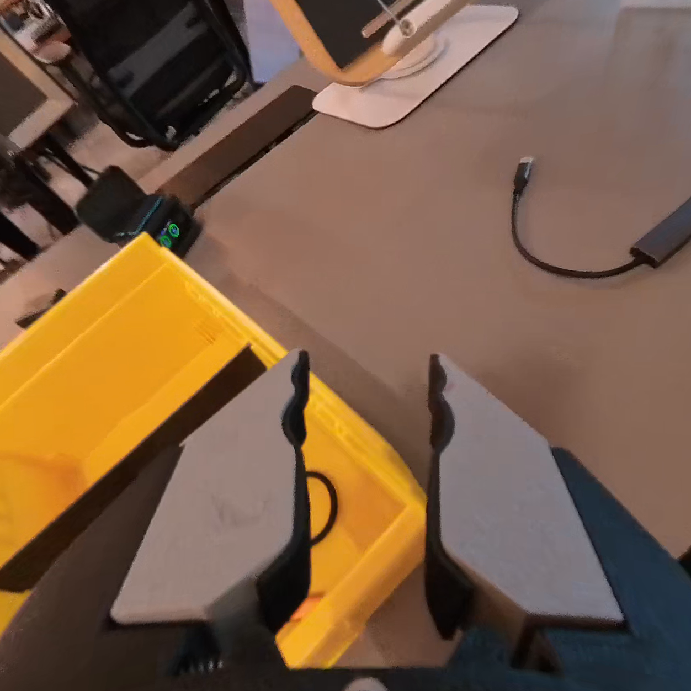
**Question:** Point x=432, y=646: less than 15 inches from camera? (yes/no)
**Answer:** Yes

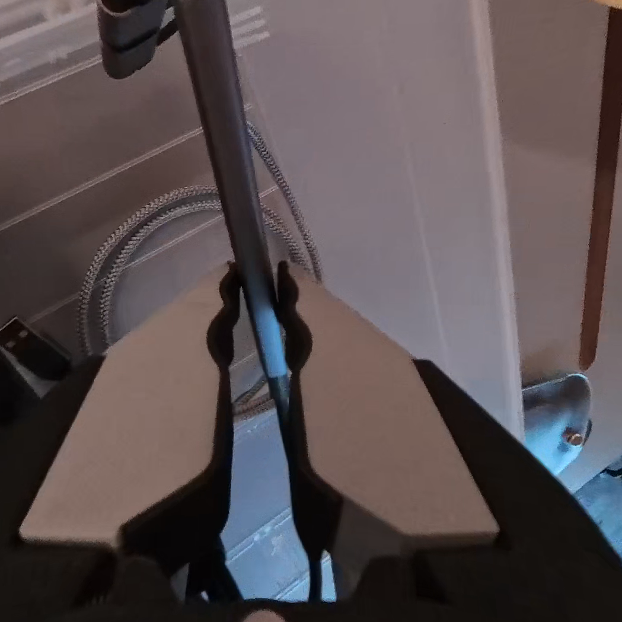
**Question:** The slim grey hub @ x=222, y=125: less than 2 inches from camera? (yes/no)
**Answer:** No

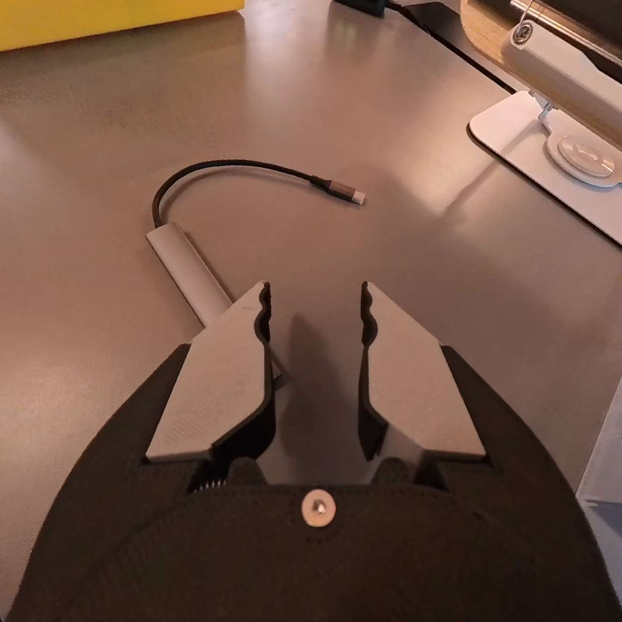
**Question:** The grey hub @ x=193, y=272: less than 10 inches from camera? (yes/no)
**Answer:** Yes

